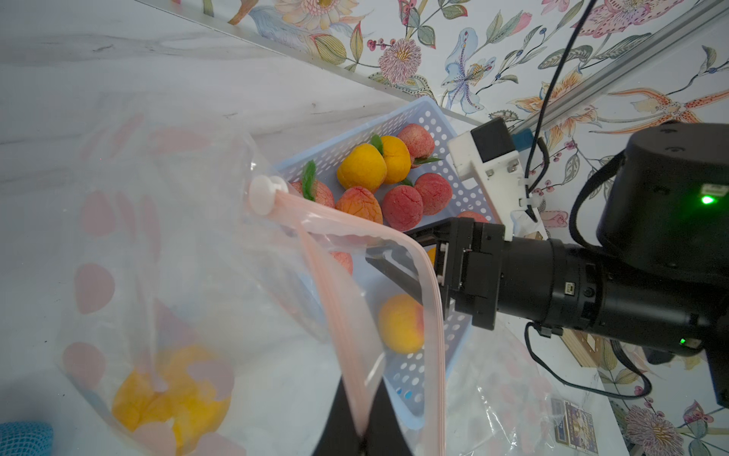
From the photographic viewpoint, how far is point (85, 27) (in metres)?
0.27

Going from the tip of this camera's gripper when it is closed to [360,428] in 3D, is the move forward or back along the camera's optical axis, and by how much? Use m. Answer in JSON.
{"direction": "back", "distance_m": 0.032}

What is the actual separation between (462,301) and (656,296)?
0.10 meters

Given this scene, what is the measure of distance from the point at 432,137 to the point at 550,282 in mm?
295

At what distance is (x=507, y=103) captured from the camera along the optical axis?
2.187 ft

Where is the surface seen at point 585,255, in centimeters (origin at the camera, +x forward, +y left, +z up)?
(16.6, -14.7, -2.0)

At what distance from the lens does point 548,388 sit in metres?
0.45

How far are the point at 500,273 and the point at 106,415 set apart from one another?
29.3 centimetres

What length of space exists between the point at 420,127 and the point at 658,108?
1.854ft

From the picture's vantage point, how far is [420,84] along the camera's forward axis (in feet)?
1.85

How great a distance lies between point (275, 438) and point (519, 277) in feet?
0.77

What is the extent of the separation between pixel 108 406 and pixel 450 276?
25.9cm

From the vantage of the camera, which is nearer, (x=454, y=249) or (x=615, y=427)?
(x=454, y=249)

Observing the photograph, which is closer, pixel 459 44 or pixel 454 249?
pixel 454 249

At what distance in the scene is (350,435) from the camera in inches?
2.37

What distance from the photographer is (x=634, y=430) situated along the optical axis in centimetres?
54.7

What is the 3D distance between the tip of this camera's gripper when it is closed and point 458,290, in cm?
9.7

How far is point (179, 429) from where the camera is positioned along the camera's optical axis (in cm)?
18.6

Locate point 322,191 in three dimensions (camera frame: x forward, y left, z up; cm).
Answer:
(27.0, 4.1, 3.0)

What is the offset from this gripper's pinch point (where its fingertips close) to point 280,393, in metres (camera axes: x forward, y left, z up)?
(0.135, 0.073, -0.094)

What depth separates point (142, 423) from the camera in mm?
183

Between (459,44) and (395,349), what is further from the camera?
(459,44)

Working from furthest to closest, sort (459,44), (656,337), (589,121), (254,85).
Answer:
(589,121), (459,44), (254,85), (656,337)

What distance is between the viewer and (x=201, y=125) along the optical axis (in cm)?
29.1

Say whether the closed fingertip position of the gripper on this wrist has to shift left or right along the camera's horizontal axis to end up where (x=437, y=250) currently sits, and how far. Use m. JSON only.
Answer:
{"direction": "right", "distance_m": 0.055}

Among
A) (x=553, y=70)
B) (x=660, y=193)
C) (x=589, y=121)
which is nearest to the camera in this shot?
(x=660, y=193)

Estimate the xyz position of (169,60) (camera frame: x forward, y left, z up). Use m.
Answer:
(0.299, 0.224, 0.177)
